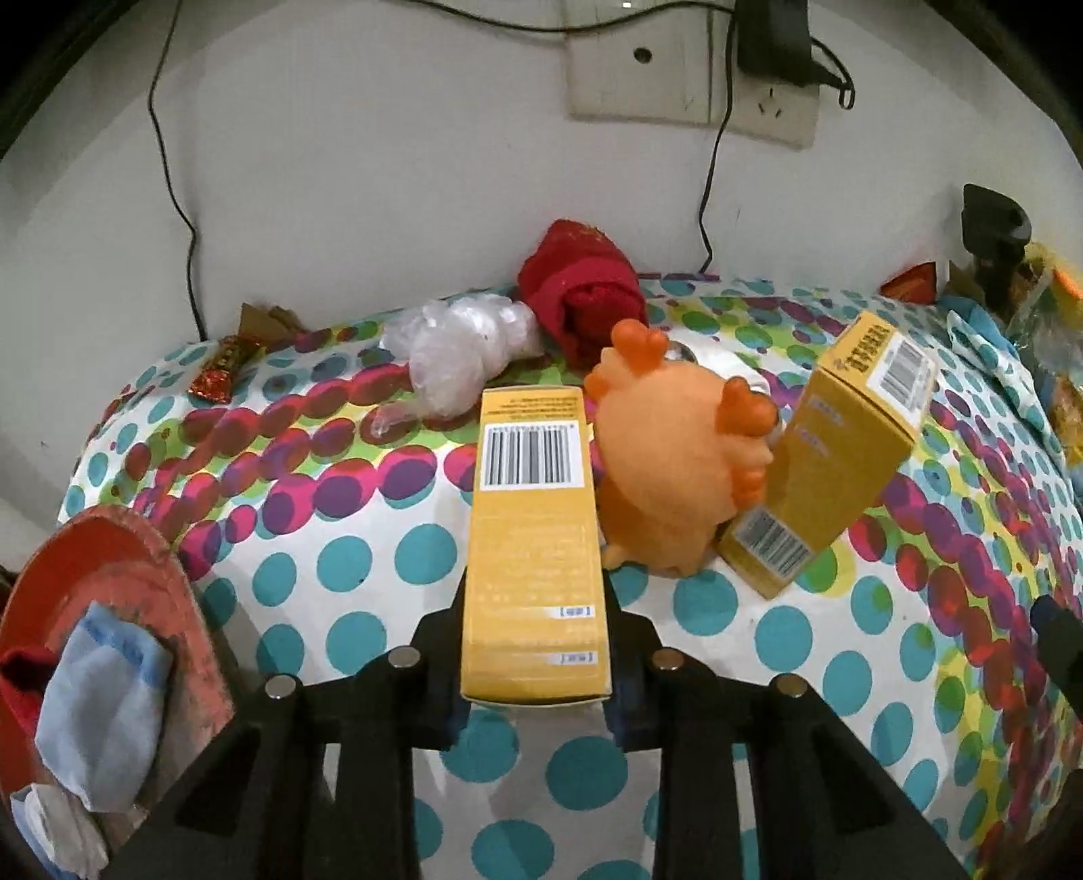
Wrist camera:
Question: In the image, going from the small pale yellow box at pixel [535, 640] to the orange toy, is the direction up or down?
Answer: up

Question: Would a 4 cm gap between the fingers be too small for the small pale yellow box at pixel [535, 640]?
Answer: no

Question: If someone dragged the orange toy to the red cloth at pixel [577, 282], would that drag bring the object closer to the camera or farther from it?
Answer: farther

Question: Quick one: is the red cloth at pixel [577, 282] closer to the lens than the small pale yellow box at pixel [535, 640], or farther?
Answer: farther

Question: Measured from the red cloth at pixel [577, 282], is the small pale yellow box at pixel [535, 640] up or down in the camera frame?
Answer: down

